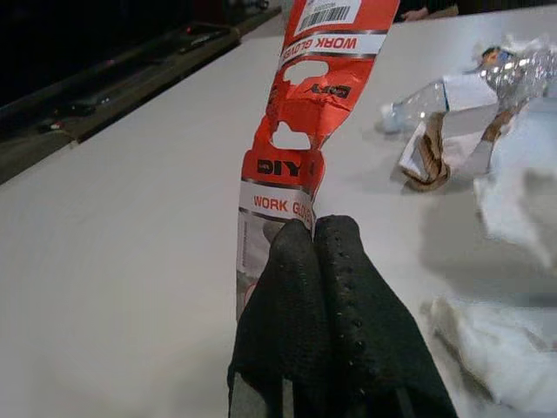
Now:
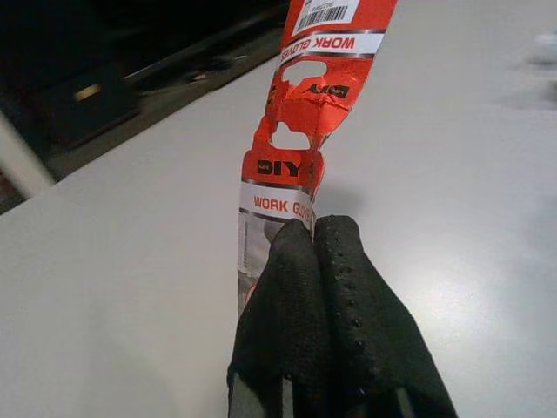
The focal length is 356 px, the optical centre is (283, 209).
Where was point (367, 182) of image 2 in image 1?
[218, 305]
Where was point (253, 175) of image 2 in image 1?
moved
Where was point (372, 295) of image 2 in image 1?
on the gripper
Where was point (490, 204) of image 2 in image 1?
hidden
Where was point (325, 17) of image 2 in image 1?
moved
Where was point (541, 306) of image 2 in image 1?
out of view
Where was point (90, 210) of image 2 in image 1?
out of view
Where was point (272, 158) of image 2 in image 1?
moved
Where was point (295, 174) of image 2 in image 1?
moved
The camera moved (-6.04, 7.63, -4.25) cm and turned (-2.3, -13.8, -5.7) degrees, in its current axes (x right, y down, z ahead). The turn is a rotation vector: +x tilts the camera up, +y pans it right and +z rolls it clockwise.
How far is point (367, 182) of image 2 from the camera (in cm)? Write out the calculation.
Match in image 1: (218, 305)
Lens distortion: small
Corrected for the turn = (218, 305) rotated by (2.3, 13.8, 5.7) degrees = (296, 286)
Disparity in y = 286 − 182 = 104 px
Pixels from centre = 286 − 209 = 77 px
Depth = (focal length × move down − pixels from centre × move ahead) ÷ disparity = (356 × 7.63 − 77 × (-4.25)) ÷ 104 = (2716.28 − (-327.25)) ÷ 104 = 3043.53 ÷ 104 = 29.3 cm
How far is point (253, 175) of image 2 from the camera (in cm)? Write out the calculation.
Match in image 1: it moved, so can't triangulate
Depth ≈ 12.4 cm
